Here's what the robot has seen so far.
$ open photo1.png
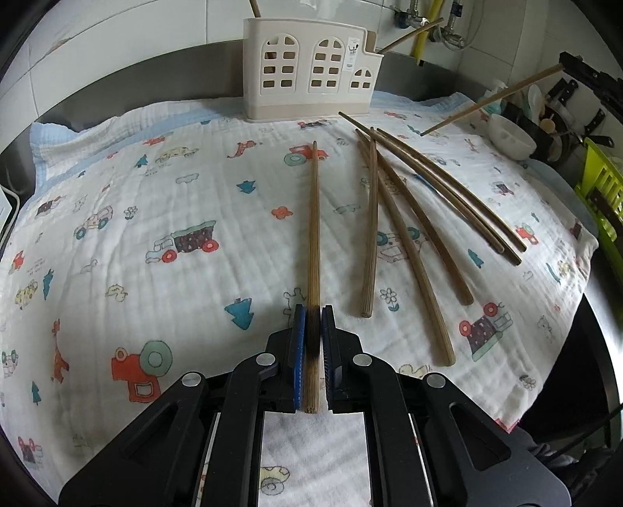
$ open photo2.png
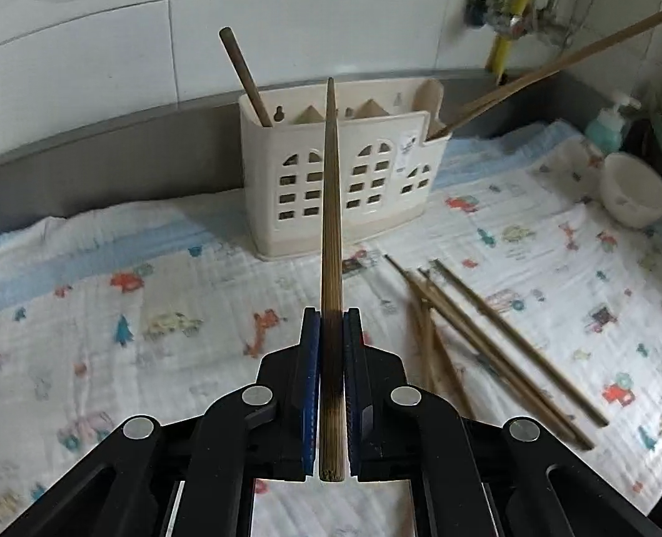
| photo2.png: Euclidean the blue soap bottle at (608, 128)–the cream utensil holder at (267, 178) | 542 mm |
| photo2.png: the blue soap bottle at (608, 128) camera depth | 466 mm |
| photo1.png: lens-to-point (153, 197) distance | 174 mm |
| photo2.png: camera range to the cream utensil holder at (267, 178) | 291 mm |
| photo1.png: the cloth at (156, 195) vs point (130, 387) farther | The cloth at (156, 195) |
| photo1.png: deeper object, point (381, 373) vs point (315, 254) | Point (315, 254) |
